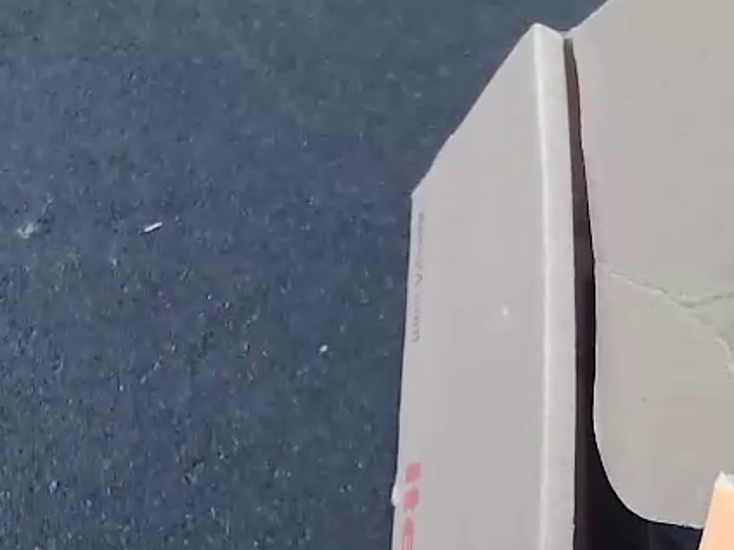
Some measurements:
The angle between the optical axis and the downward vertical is 23°.
